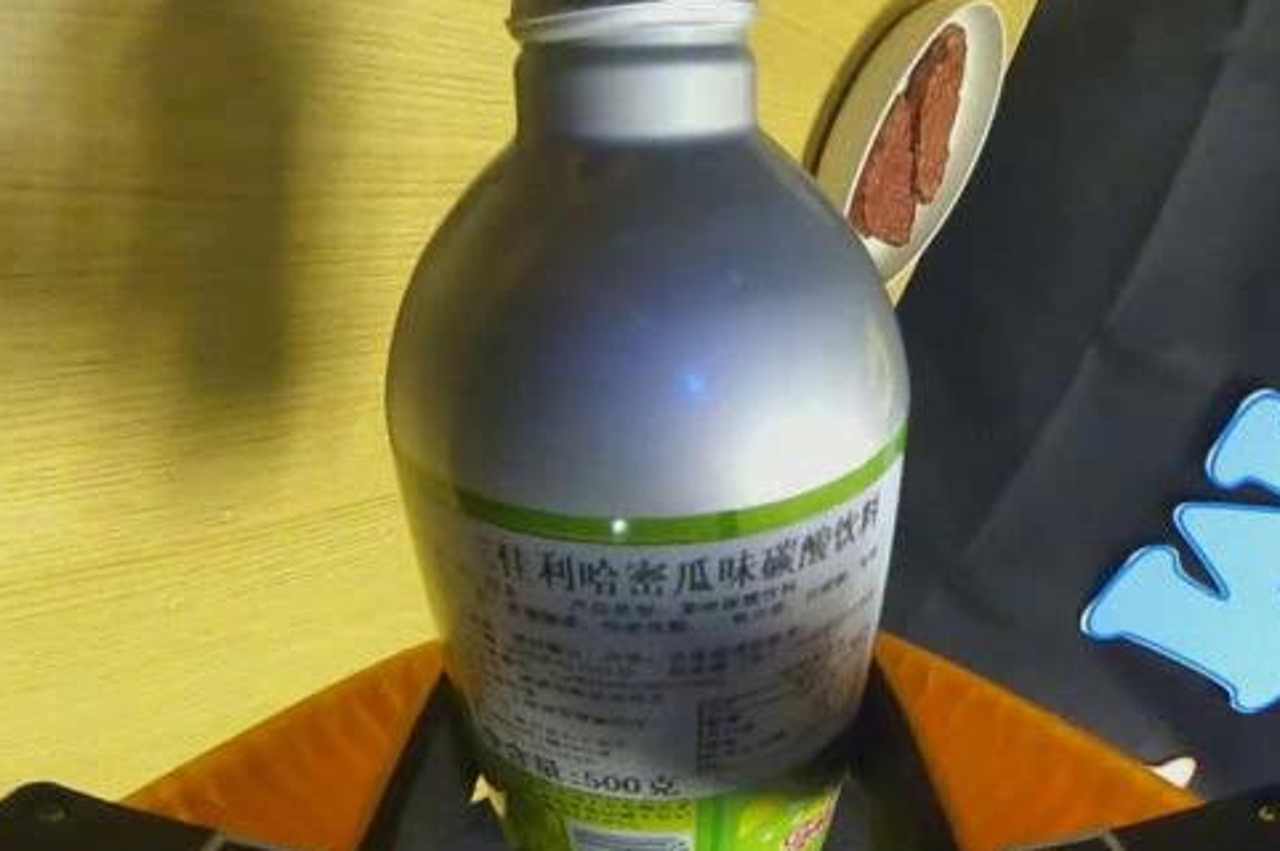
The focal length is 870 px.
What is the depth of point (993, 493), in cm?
79.7
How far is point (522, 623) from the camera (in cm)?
9.3
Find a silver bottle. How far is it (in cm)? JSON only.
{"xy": [645, 339], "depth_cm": 8.3}
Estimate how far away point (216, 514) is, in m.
0.32
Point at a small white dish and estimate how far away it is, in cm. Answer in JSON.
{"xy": [858, 118], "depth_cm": 46.5}
